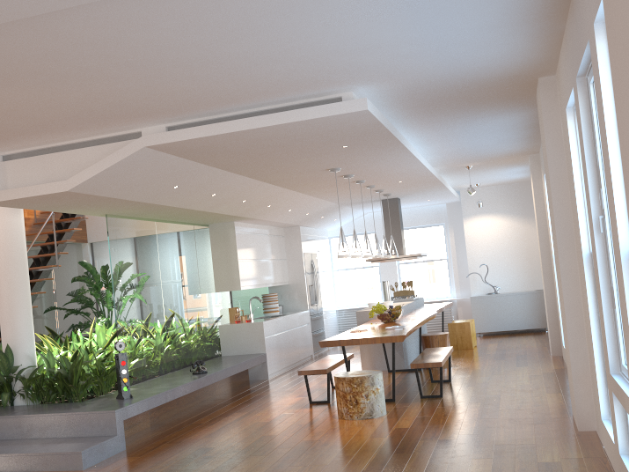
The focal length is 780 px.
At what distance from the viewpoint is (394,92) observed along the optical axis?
6.06m

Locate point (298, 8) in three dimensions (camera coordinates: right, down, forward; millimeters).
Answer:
(-82, -1141, 3951)

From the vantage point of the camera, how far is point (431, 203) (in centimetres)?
1502

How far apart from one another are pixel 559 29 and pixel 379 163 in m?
3.83

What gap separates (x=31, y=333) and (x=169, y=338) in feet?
6.63

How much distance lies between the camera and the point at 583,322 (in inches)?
237

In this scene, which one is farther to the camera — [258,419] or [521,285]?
[521,285]

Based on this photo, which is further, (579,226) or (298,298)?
(298,298)

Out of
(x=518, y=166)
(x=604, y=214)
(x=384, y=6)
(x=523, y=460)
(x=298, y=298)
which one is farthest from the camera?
(x=298, y=298)

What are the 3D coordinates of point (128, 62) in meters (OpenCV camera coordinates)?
(-1.08, -1.01, 4.51)

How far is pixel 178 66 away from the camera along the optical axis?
4.70 m

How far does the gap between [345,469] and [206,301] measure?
5659mm

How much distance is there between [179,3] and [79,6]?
460mm

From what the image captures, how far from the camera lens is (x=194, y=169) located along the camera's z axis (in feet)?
24.2

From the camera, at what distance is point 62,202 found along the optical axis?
6961 mm

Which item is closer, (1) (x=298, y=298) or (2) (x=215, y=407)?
(2) (x=215, y=407)

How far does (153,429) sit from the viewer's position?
771 cm

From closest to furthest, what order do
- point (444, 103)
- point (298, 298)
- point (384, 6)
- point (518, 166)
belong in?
1. point (384, 6)
2. point (444, 103)
3. point (518, 166)
4. point (298, 298)

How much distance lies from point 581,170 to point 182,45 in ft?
9.39

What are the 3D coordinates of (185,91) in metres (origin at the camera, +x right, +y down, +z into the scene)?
(-0.88, -0.99, 5.30)

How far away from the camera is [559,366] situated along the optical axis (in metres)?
9.54

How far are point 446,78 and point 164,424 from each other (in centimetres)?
449

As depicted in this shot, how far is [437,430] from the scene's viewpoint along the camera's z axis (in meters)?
6.50
